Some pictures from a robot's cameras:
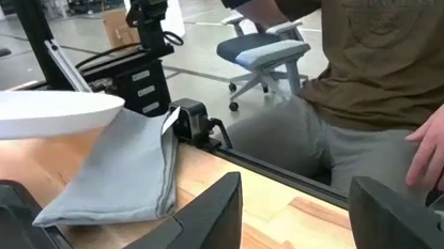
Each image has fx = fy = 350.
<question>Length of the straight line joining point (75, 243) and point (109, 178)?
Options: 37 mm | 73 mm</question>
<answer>73 mm</answer>
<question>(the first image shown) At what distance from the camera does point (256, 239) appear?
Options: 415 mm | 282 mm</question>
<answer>282 mm</answer>
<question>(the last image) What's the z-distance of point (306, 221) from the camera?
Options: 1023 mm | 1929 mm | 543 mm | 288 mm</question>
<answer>288 mm</answer>
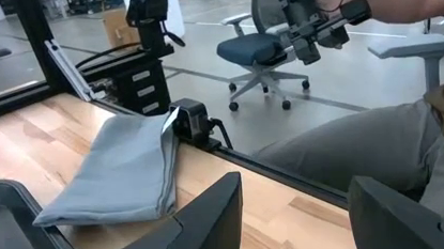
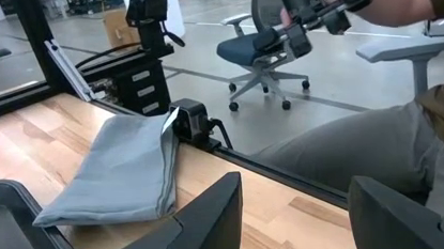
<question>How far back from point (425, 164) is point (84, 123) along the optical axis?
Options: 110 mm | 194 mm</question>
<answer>110 mm</answer>
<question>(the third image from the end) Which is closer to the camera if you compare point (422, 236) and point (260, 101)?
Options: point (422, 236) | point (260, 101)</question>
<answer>point (422, 236)</answer>
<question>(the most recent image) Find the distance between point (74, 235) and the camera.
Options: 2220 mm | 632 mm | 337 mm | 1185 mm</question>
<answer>337 mm</answer>
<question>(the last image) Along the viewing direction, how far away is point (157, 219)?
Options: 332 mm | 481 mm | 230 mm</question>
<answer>332 mm</answer>
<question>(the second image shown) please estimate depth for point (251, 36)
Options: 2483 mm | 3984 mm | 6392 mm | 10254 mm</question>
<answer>2483 mm</answer>
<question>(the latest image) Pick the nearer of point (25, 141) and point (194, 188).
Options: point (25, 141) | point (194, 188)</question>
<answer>point (194, 188)</answer>
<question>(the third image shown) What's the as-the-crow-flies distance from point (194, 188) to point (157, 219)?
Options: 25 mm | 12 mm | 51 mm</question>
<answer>51 mm</answer>
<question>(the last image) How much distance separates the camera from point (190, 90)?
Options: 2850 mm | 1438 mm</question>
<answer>2850 mm</answer>
